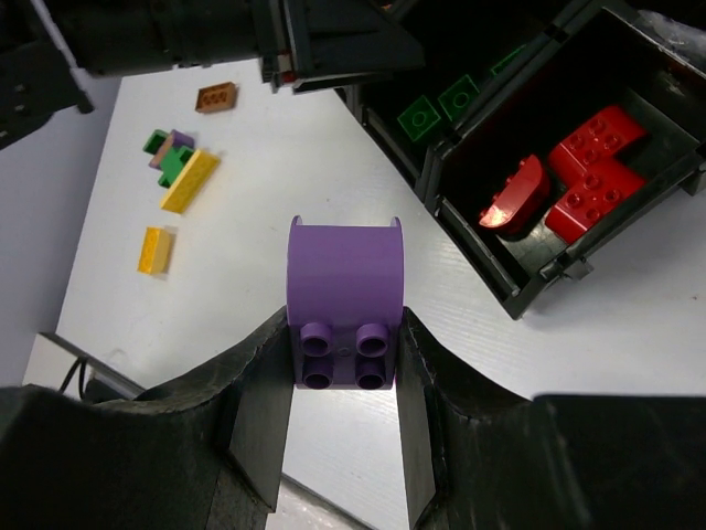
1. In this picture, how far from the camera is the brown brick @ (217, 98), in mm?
The brown brick @ (217, 98) sits about 564 mm away.
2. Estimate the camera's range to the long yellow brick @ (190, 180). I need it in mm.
554 mm or so.
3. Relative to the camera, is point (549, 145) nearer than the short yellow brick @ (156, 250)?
yes
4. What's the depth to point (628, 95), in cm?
It's roughly 31.5 cm from the lens.
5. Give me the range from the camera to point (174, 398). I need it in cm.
It's 7.1 cm away.
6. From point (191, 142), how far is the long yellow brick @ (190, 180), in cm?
About 6.9 cm apart.
